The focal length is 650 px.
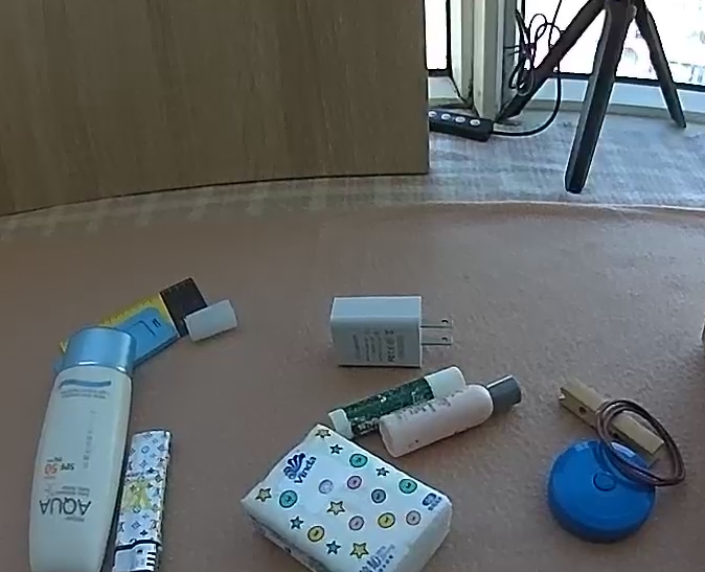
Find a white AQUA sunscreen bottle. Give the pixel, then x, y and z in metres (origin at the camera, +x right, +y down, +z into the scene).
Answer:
[80,457], at (-0.137, 0.079, 0.292)

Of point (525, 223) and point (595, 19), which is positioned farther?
point (595, 19)

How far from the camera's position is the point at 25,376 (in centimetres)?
38.1

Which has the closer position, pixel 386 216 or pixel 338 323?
pixel 338 323

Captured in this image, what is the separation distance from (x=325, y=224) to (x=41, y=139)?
11.06 inches

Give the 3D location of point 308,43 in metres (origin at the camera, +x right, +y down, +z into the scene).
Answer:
(-0.037, -0.186, 0.468)

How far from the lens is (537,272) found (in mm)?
399

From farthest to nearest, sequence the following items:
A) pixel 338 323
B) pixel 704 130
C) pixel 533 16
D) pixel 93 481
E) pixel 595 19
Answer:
1. pixel 704 130
2. pixel 533 16
3. pixel 595 19
4. pixel 338 323
5. pixel 93 481

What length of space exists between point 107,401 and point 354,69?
300 millimetres

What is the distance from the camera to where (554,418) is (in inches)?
12.21

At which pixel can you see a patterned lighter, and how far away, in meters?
(139, 506), 0.284 meters

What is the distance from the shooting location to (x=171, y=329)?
1.270 feet

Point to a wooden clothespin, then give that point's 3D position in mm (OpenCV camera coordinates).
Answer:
[601, 420], at (117, 61, 283)

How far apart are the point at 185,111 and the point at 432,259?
0.793ft

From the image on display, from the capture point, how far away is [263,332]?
1.256 ft

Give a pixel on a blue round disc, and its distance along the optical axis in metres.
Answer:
(601, 490), 0.259 metres

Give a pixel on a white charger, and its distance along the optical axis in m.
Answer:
[380, 332], 0.333 m

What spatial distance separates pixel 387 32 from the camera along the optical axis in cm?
45.8

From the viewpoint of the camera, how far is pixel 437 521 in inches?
9.74

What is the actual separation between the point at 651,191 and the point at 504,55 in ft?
0.576

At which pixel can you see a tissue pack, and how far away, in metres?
(348, 515), 0.249 metres

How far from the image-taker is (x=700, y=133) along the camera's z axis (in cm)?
55.8

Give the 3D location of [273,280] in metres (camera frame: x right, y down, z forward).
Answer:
(-0.051, -0.004, 0.421)
